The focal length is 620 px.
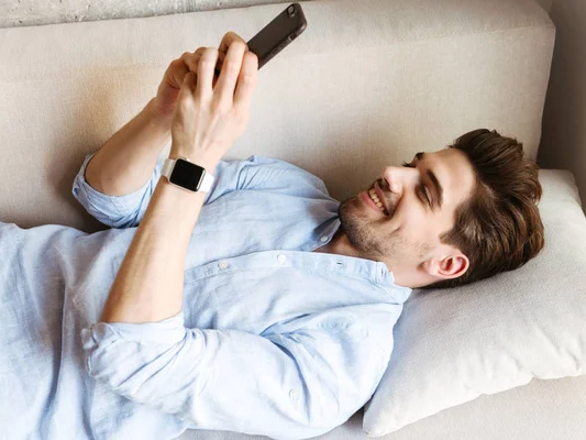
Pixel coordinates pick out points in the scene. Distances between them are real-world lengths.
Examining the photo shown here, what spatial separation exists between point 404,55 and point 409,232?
16.0 inches

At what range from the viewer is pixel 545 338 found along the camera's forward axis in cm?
115

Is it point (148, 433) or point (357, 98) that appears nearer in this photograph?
point (148, 433)

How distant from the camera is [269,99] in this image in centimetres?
136

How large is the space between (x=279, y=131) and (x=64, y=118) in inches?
18.2

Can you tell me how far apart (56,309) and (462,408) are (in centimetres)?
82

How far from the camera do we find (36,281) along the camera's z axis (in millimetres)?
1237

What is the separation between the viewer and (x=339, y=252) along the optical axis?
1311 mm

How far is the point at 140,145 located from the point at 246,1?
554mm

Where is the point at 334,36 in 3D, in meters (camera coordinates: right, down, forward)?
(0.09, -0.40, 1.35)

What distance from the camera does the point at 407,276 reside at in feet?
4.26

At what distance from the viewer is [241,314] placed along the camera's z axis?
3.83 ft

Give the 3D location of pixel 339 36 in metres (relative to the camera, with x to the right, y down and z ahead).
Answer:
(0.10, -0.40, 1.35)

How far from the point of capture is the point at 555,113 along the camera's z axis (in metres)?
1.67

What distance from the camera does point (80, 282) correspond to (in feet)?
3.94

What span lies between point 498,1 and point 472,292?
0.70 meters

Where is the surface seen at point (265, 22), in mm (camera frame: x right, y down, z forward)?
(-61, -439, 1377)

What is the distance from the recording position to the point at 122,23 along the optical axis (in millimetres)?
1375

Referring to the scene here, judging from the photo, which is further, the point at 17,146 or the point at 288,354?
the point at 17,146

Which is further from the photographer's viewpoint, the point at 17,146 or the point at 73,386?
the point at 17,146

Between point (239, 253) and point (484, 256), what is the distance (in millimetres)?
497
